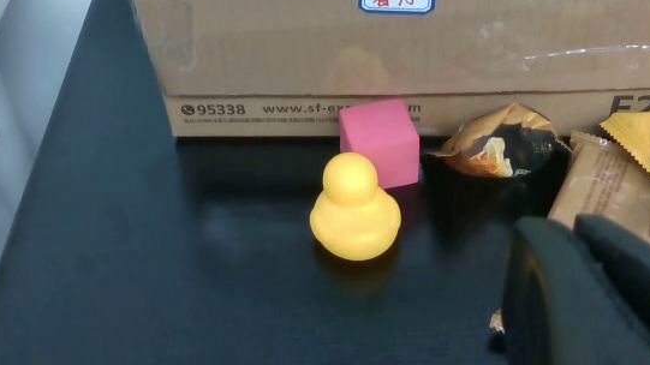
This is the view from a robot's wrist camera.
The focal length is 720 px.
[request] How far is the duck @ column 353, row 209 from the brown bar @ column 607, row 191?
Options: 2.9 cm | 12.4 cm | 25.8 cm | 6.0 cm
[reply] 12.4 cm
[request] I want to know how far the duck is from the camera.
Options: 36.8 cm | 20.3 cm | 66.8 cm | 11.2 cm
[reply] 36.8 cm
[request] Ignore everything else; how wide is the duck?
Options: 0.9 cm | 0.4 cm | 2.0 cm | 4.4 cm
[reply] 4.4 cm
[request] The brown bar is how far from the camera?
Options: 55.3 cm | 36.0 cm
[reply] 36.0 cm
